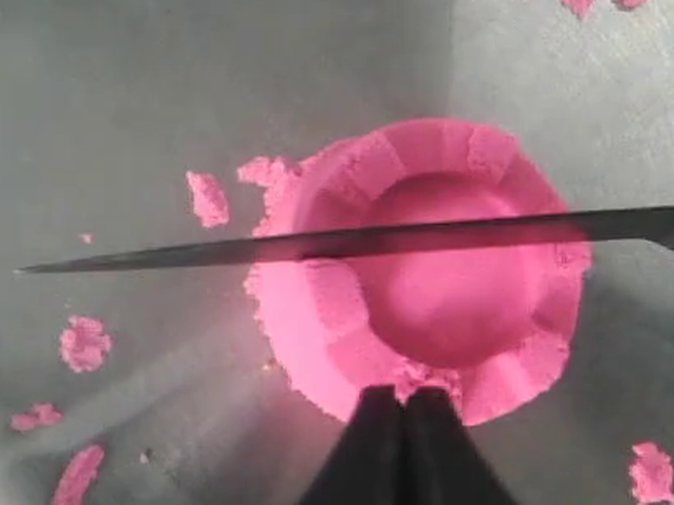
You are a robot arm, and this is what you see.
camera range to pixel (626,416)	0.193 m
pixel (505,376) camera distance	0.158 m
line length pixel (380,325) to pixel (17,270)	0.071 m
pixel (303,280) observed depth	0.152 m
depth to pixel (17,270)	0.164 m
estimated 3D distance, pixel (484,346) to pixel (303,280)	0.039 m
